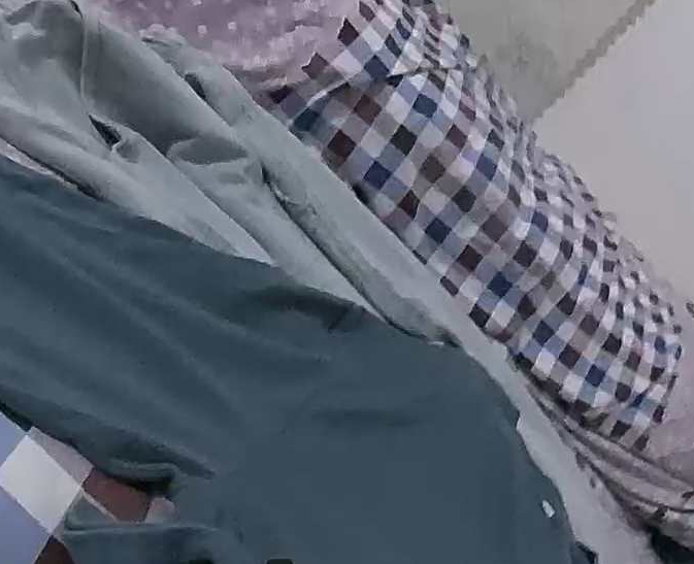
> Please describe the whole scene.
Several pieces of clothing or fabric lie in a loose, overlapping pile on a pale surface. A dark teal piece is in front, with a wrinkled light grey one behind it and a checked one in blue, dark brown and white beyond that. Some pinkish patterned fabric shows near the top.
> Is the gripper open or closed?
Can't tell; the gripper isn't clearly visible.
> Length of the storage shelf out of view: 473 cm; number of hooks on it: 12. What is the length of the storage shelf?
473 cm
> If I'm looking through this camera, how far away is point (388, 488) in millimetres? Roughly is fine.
I'd estimate 313 mm.
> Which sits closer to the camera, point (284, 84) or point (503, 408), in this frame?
Pretty sure it's point (503, 408).
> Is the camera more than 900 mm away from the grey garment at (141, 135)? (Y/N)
N
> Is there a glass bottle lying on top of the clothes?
No, there is no glass bottle on the clothes.
